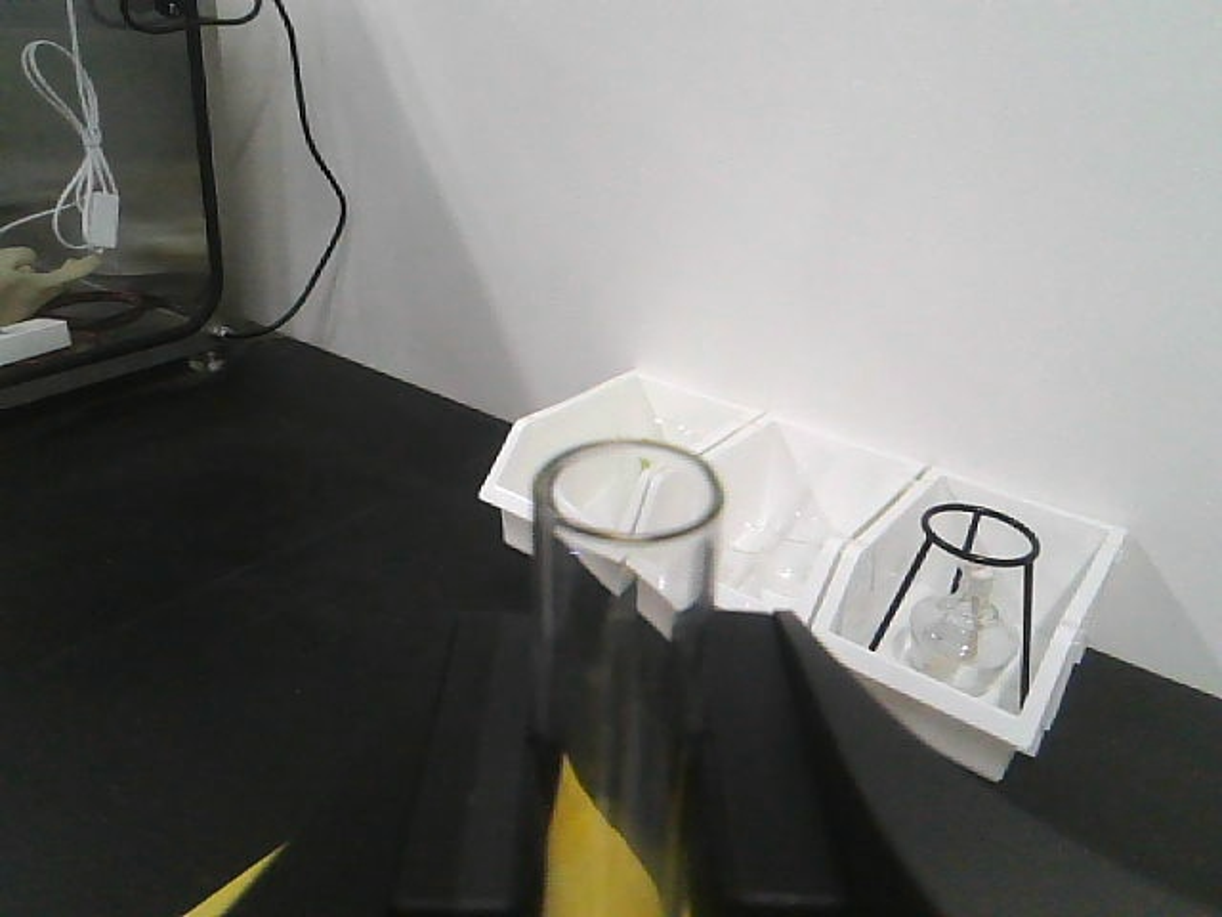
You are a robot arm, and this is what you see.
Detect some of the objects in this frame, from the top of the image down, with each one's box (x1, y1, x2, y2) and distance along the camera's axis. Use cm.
1. white cable: [0, 0, 118, 250], 104.8 cm
2. white power strip: [0, 319, 71, 367], 107.6 cm
3. white plastic bin: [479, 373, 762, 554], 98.3 cm
4. white plastic bin: [706, 416, 922, 619], 91.8 cm
5. white plastic bin: [811, 470, 1125, 779], 76.1 cm
6. clear glass flask: [909, 567, 1020, 695], 72.7 cm

